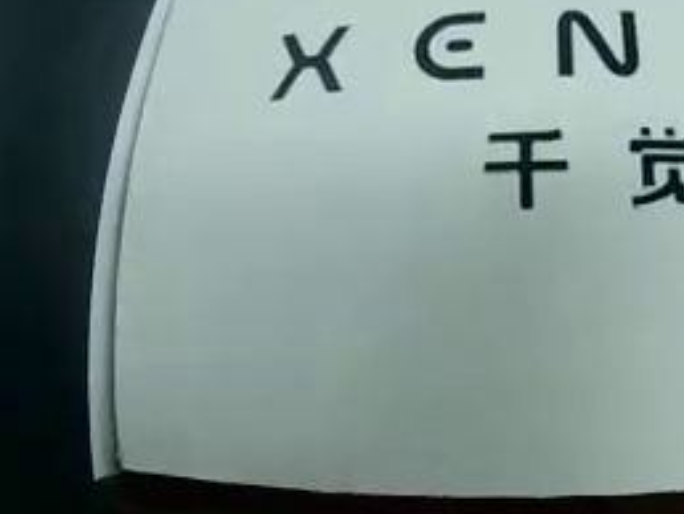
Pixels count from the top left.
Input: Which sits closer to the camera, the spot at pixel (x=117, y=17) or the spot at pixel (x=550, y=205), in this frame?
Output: The spot at pixel (x=550, y=205).
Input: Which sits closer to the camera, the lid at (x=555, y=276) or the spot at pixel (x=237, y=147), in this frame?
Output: The lid at (x=555, y=276).
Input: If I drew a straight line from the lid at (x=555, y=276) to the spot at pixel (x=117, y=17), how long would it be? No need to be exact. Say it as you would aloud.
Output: Two hundred four millimetres.
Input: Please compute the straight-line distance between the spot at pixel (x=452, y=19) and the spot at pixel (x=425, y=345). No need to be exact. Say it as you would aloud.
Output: Forty-nine millimetres.
